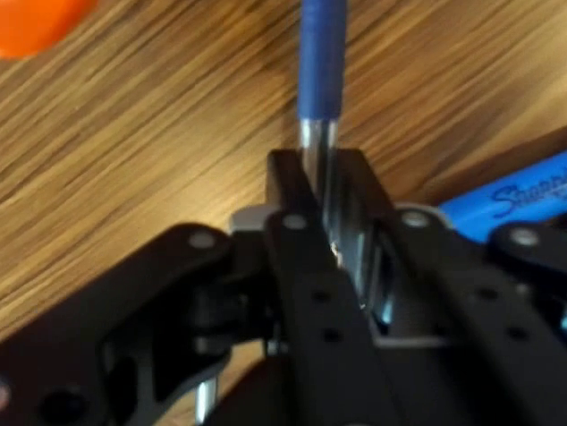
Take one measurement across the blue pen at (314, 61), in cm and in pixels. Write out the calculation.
Actual span ≈ 1.1 cm
Opposite edges: (299, 61), (343, 62)
Span in pixels = sqrt((343 - 299)^2 + (62 - 61)^2) = 44 px
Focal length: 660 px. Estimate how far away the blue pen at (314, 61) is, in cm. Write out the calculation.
Distance from the camera = focal length * actual span / span in pixels = 660 * 1.1 / 44 = 16.5 cm
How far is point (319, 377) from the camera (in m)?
0.078
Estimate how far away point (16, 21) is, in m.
0.099
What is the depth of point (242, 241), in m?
0.130
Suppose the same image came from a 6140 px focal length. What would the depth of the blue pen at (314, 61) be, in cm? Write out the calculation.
Distance from the camera = focal length * actual span / span in pixels = 6140 * 1.1 / 44 = 153.5 cm
